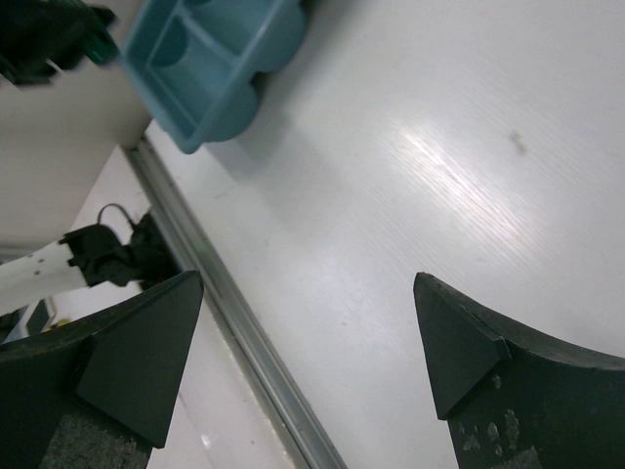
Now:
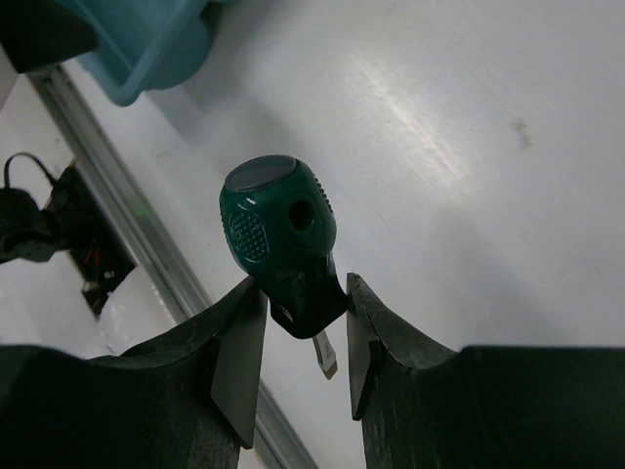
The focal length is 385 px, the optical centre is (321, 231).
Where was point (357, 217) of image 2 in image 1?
[381, 231]
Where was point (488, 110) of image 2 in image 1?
[486, 127]
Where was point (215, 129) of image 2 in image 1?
[262, 171]
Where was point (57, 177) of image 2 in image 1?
[136, 222]
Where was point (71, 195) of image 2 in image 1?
[146, 237]
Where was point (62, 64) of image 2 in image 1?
[146, 133]
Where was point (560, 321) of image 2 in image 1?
[575, 309]
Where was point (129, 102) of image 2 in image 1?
[193, 149]
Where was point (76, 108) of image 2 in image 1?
[154, 168]
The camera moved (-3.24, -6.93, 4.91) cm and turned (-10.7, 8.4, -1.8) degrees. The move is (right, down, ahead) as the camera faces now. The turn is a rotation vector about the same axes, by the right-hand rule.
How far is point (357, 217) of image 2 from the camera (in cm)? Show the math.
In image 1: (381, 231)
Lens distortion: small
Corrected for the turn = (381, 231) rotated by (10.7, -8.4, 1.8) degrees = (326, 160)
Shift in y = 160 - 217 = -57 px
Pixels from centre = 160 - 231 = -71 px
Depth = (focal length * move down - pixels from centre * move ahead) / shift = (385 * (-6.93) - (-71) * 4.91) / (-57) = (-2668.05 - (-348.61)) / (-57) = -2319.44 / (-57) = 40.7 cm
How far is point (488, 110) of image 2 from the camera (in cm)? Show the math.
In image 1: (486, 127)
Lens distortion: small
Corrected for the turn = (486, 127) rotated by (10.7, -8.4, 1.8) degrees = (436, 57)
Shift in y = 57 - 110 = -53 px
Pixels from centre = 57 - 231 = -174 px
Depth = (focal length * move down - pixels from centre * move ahead) / shift = (385 * (-6.93) - (-174) * 4.91) / (-53) = (-2668.05 - (-854.34)) / (-53) = -1813.71 / (-53) = 34.2 cm
